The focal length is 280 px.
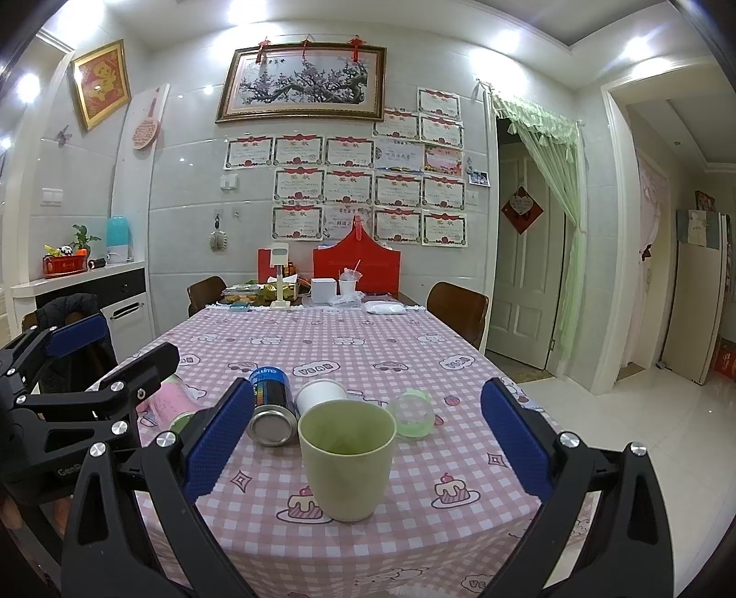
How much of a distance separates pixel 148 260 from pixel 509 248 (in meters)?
2.782

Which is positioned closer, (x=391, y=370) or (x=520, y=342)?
(x=391, y=370)

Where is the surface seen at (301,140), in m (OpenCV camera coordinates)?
(-0.355, -0.874, 1.350)

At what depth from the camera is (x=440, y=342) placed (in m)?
0.710

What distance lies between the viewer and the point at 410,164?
1455 mm

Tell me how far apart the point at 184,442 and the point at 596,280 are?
240.9 centimetres

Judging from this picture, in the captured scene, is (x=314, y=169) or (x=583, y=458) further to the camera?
(x=314, y=169)

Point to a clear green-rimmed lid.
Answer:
[411, 414]

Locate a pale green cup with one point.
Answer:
[346,460]

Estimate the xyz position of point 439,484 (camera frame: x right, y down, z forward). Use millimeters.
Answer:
(80, 201, 258)

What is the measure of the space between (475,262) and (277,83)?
1.611 m

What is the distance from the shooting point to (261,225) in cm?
142.1

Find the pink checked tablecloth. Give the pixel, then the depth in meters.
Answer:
(414,529), 0.198 meters

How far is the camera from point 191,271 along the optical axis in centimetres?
141.3

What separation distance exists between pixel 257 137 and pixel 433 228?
3.704ft

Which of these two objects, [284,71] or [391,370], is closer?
[391,370]

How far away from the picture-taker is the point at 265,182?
137.5 centimetres

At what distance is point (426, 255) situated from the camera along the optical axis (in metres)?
1.574

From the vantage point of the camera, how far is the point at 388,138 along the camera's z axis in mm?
1408

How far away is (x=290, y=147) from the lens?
1.352 meters
